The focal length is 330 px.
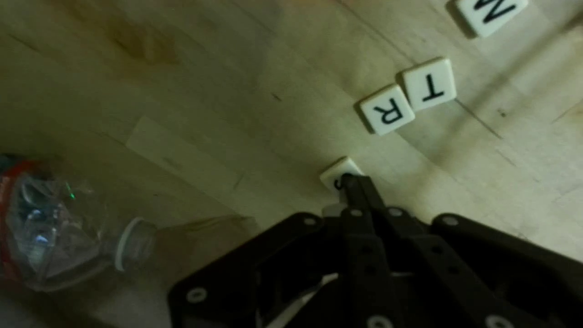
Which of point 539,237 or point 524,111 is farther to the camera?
point 539,237

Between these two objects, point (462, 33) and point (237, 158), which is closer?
point (462, 33)

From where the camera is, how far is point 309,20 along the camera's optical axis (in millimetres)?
136

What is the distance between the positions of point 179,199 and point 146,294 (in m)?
0.091

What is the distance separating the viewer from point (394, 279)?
0.094 metres

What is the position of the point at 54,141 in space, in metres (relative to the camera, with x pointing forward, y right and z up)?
(0.179, -0.128, 0.013)

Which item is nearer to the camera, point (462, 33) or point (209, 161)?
point (462, 33)

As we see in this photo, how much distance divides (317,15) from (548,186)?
5.64 inches

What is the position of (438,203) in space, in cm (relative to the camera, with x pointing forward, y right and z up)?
(18.1, 7.8, -2.0)

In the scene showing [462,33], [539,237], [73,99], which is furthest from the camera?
[539,237]

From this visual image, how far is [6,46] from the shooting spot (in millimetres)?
152

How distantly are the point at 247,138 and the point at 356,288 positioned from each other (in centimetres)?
10.5

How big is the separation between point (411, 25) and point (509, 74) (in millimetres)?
48

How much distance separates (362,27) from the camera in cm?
13.6

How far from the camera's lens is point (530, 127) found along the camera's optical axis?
15.3 cm

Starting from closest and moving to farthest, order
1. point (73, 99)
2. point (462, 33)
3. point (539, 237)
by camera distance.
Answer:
point (462, 33) → point (73, 99) → point (539, 237)

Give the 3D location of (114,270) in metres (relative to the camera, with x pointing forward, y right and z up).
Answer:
(0.224, -0.121, -0.070)

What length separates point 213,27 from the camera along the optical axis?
14.0cm

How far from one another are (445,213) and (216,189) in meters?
0.118

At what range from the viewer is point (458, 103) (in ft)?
0.491

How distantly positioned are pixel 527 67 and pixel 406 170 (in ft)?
0.219

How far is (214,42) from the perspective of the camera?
14.3 cm

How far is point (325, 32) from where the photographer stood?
13.8 cm
